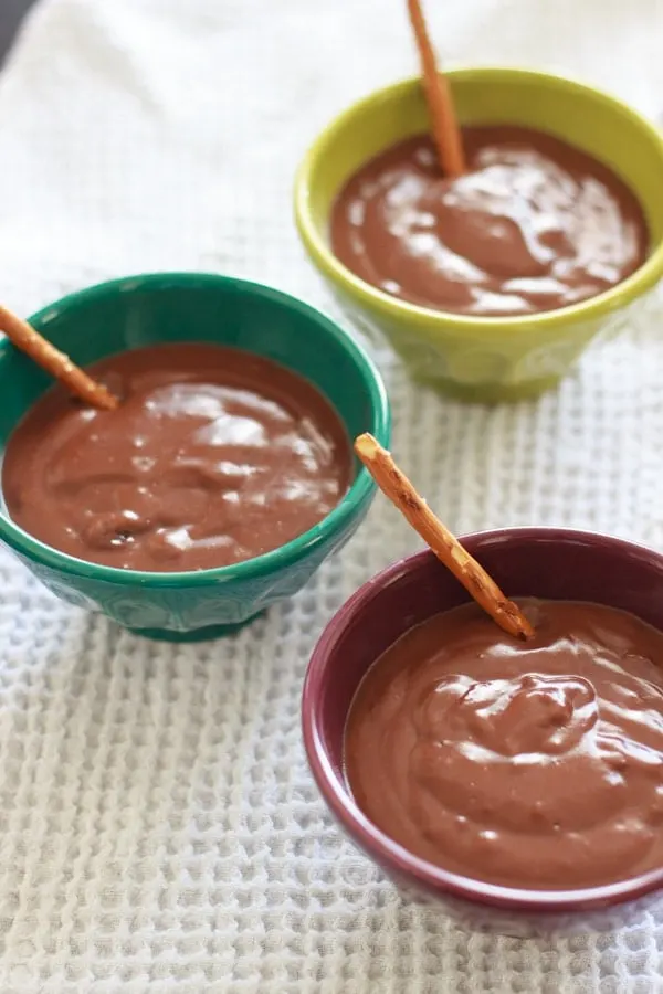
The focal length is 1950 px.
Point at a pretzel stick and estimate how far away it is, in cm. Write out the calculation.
Location: (441, 538)
Edges: (357, 439), (525, 637)
Span in pixels = √((525 - 357)² + (637 - 439)²) = 260 px
Physical span ≈ 5.3 cm
Distance = focal length × physical span / span in pixels = 1950 × 5.3 / 260 = 39.8 cm
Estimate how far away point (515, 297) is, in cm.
46.2
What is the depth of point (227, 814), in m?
0.41
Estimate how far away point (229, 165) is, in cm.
54.1
